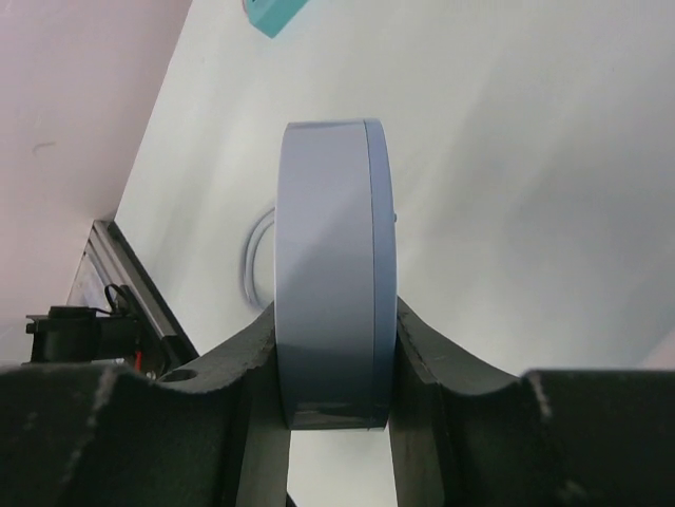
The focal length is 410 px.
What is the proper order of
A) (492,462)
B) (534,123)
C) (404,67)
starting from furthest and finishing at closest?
1. (404,67)
2. (534,123)
3. (492,462)

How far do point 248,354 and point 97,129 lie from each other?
805mm

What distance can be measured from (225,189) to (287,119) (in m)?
0.131

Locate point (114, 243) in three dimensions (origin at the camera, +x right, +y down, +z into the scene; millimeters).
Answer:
(-410, -22, 736)

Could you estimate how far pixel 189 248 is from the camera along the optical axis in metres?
0.576

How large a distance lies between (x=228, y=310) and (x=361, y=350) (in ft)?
1.421

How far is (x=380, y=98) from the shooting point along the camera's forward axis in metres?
0.377

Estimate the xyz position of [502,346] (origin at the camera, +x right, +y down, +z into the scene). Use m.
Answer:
(0.112, 0.063, 0.286)

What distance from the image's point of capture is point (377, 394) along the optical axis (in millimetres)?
101

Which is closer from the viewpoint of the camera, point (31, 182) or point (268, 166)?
point (268, 166)

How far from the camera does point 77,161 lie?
0.740 metres

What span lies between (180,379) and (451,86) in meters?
0.323

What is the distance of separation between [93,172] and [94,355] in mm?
387

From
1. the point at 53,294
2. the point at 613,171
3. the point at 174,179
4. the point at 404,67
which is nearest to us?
the point at 613,171

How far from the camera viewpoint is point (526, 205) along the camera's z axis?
0.931ft

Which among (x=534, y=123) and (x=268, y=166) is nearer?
(x=534, y=123)

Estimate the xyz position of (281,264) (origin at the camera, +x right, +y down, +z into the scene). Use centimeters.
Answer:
(-1.4, 0.2, 9.5)

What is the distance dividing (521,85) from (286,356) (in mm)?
281

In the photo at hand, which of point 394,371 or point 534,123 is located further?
point 534,123

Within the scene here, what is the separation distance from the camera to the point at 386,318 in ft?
0.313

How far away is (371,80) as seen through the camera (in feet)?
1.264

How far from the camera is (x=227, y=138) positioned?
538 millimetres

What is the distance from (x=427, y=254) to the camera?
332 mm
